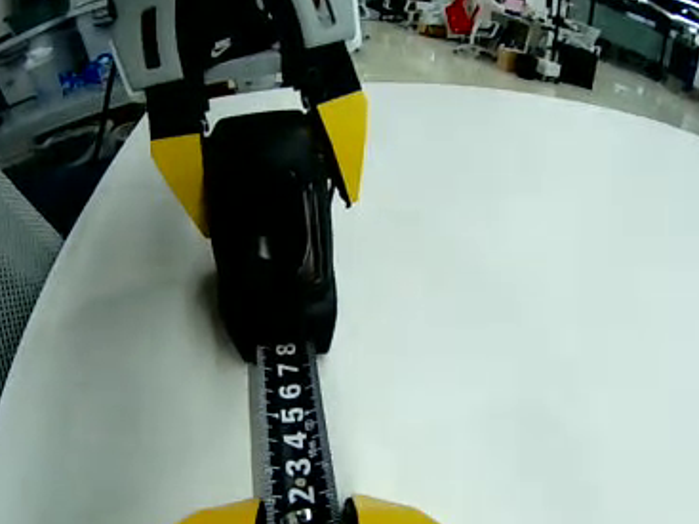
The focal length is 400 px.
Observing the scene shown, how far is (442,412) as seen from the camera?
5.76 inches

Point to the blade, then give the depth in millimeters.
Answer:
(294, 433), 129 millimeters

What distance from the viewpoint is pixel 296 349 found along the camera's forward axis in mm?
154

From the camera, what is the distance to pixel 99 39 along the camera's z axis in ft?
2.857

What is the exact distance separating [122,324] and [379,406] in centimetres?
13.0

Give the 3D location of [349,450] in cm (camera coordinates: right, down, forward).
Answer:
(0.1, 6.7, 13.3)

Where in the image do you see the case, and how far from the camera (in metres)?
(275, 248), 0.136 metres

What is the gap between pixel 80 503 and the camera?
105 mm

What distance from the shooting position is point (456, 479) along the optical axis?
0.125 meters

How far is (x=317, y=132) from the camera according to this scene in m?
0.157

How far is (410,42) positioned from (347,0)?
507.8 cm

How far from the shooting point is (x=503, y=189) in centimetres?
28.6

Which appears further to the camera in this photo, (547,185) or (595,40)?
(595,40)

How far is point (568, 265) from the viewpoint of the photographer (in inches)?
8.70

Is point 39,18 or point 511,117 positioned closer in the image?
point 511,117

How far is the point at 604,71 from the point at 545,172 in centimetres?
605.1

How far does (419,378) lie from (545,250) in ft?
0.431

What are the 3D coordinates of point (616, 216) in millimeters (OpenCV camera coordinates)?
(218, -44, 276)

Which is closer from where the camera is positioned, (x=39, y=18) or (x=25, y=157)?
(x=39, y=18)
